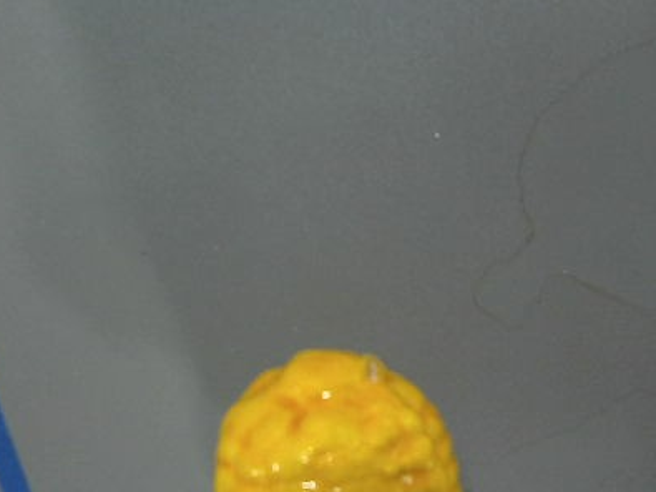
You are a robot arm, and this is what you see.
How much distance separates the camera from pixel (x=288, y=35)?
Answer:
about 208 mm
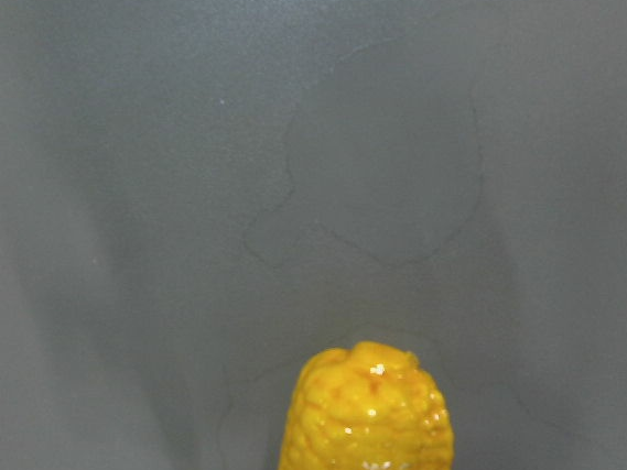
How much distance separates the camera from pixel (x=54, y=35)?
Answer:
about 163 mm
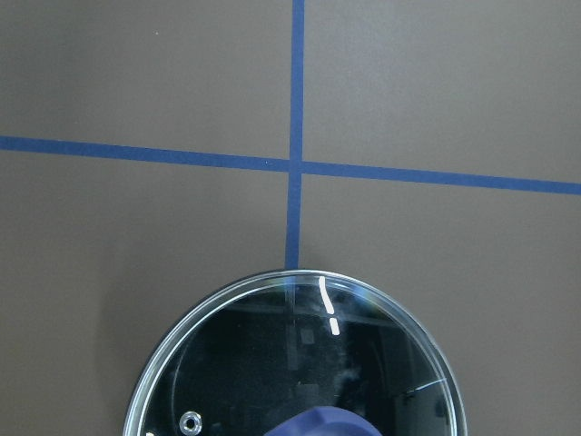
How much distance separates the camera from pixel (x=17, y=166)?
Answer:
about 293 mm
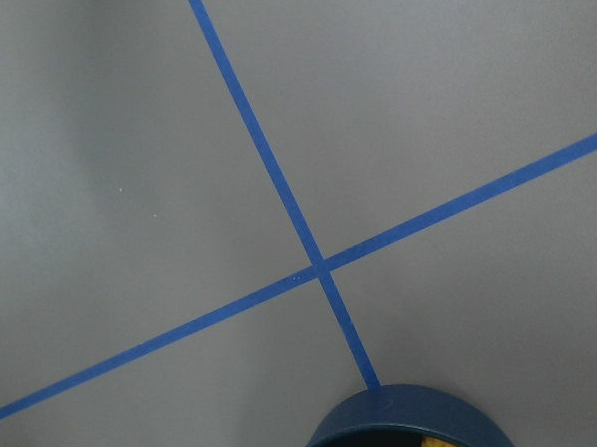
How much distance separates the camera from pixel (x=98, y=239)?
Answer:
about 435 mm
